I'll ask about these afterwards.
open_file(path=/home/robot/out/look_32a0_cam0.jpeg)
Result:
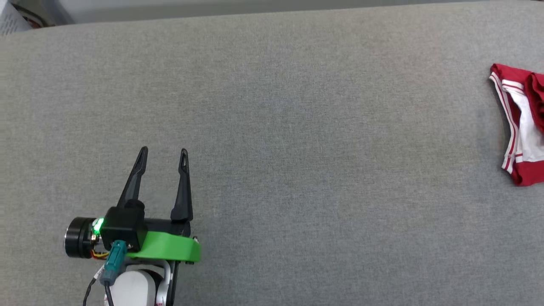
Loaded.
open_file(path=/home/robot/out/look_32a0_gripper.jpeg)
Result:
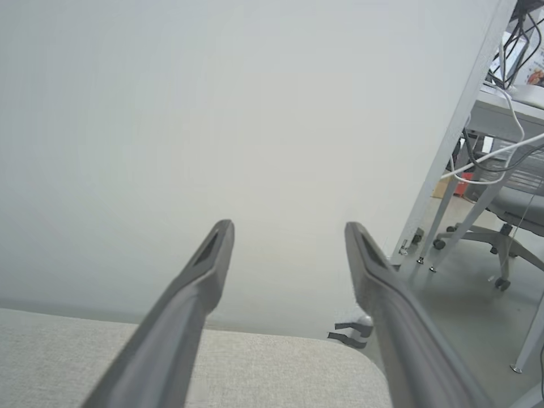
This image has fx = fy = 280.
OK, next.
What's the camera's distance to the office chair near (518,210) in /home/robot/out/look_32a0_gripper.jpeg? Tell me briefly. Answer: Somewhere near 1292 millimeters.
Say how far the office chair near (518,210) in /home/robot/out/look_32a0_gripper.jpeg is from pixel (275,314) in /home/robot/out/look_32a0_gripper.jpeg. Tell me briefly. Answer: Close to 1384 millimeters.
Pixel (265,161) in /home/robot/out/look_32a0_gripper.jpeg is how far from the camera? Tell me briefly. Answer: About 484 millimeters from the camera.
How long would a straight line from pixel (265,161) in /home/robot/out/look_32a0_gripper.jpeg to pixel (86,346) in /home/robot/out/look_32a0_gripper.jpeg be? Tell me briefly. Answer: My estimate is 355 millimeters.
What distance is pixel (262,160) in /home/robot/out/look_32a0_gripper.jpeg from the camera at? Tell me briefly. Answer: Looks like 484 millimeters.
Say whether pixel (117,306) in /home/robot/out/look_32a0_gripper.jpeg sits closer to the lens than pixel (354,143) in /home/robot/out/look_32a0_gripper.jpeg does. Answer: No.
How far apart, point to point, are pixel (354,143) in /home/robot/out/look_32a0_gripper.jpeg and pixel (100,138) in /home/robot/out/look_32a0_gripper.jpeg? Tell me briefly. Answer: I'd say 425 millimeters.
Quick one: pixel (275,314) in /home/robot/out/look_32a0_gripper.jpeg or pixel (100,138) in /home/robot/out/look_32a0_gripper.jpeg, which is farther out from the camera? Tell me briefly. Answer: Pixel (275,314) in /home/robot/out/look_32a0_gripper.jpeg lies farther out.
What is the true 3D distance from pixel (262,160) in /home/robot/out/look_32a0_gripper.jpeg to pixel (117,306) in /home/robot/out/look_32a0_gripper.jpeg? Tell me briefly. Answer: It comes to 447 millimeters.
